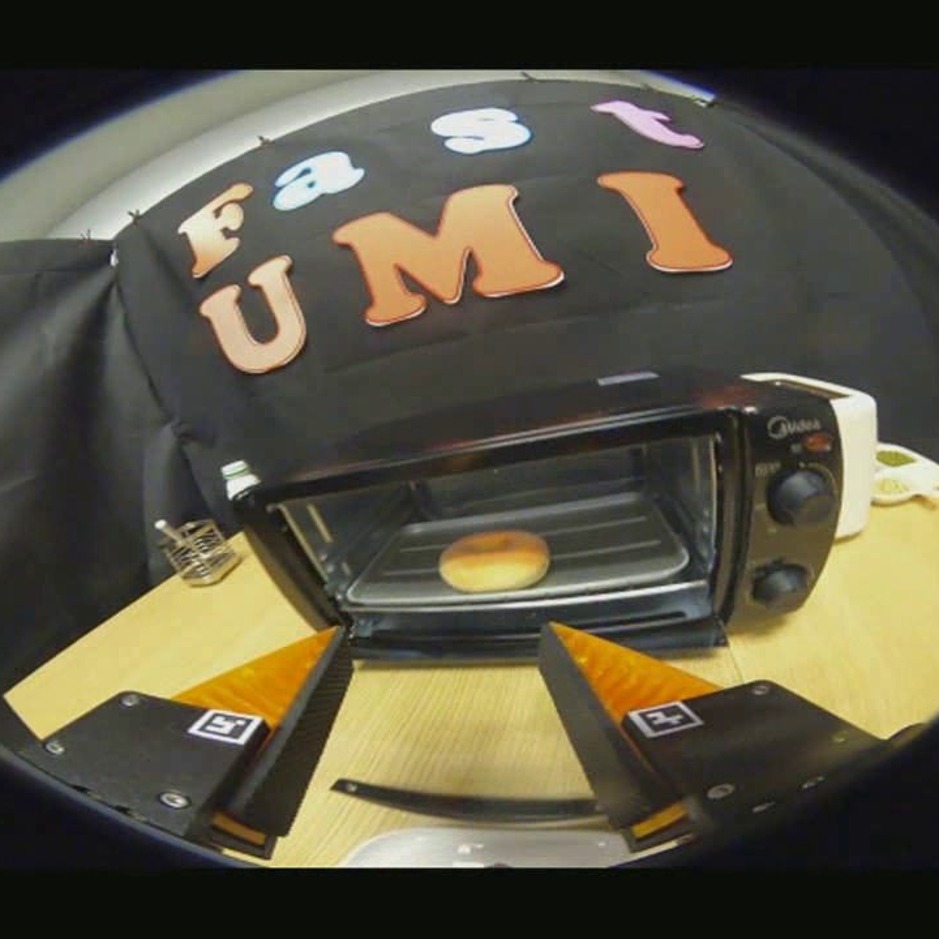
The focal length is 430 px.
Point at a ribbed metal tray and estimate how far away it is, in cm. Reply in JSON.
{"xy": [614, 541], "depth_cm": 29.2}
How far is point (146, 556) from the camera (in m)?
1.021
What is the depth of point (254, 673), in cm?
10.4
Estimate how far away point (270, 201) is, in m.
0.771
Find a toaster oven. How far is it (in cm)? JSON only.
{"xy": [536, 522], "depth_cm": 36.4}
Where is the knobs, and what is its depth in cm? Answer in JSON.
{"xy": [800, 496], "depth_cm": 15.9}
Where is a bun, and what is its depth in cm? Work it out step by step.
Location: (494, 560)
Edges: (439, 566), (551, 557)
Size in pixels = sqrt((551 - 439)^2 + (566 - 557)^2) = 112 px
True size ≈ 7.4 cm
Depth = focal length * true size / size in pixels = 430 * 7.4 / 112 = 28.4 cm
